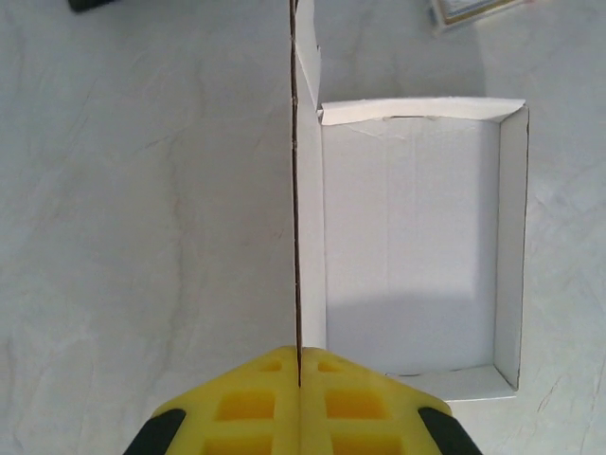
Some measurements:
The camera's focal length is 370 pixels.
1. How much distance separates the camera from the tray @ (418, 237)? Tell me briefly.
The tray @ (418, 237) is at a depth of 0.274 metres.
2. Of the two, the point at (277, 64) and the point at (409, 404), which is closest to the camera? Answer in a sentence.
Of the point at (277, 64) and the point at (409, 404), the camera is closer to the point at (409, 404).
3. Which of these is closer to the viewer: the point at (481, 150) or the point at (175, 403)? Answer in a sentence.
In the depth comparison of the point at (481, 150) and the point at (175, 403), the closer one is the point at (175, 403).
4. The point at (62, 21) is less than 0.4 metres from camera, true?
yes
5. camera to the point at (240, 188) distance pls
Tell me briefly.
The point at (240, 188) sits 0.274 metres from the camera.
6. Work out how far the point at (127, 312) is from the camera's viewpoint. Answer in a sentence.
The picture puts the point at (127, 312) at a depth of 0.283 metres.
